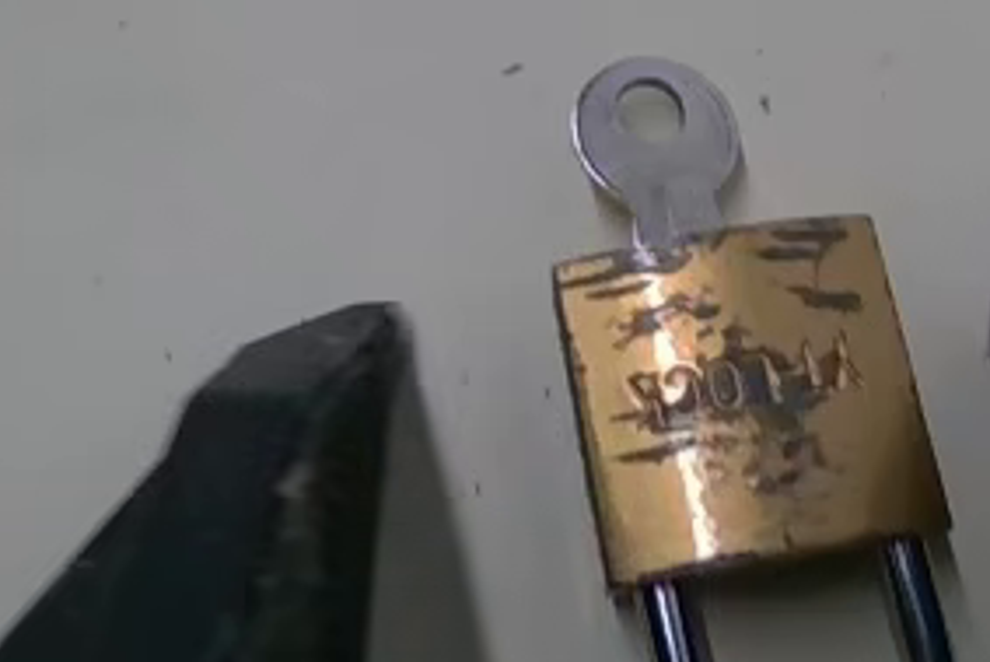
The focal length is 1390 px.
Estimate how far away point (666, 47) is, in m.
0.12
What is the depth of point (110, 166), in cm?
11.2
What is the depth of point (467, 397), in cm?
10.4
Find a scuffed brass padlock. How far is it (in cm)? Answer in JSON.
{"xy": [746, 408], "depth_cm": 9.5}
